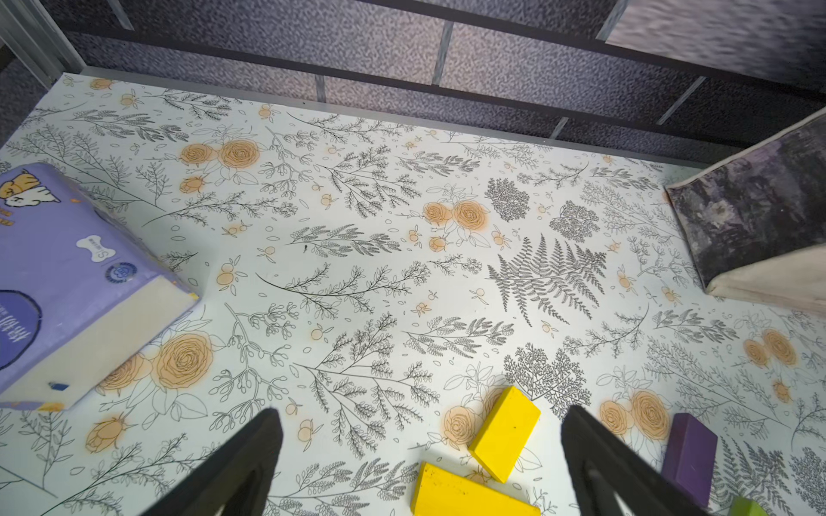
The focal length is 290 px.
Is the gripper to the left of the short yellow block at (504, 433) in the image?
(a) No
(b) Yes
(b)
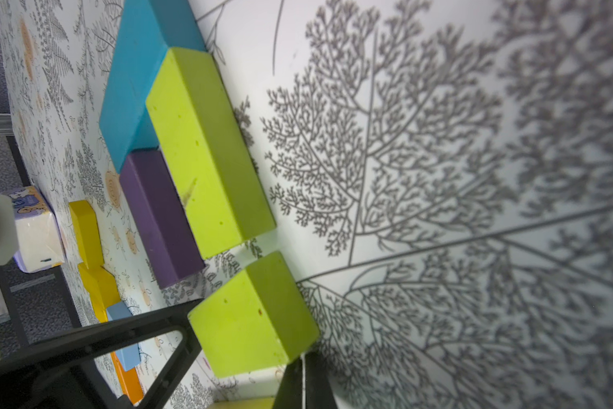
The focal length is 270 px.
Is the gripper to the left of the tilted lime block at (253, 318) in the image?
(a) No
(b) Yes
(a)
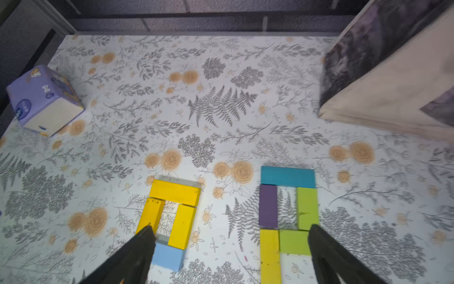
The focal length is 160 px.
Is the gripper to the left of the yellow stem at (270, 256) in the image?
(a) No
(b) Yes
(b)
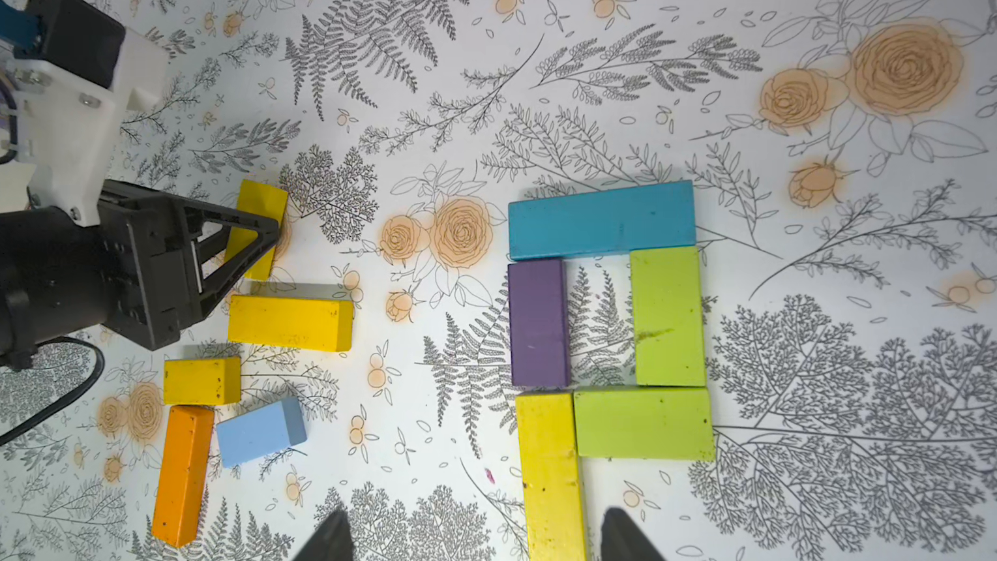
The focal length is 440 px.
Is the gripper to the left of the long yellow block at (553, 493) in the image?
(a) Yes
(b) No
(a)
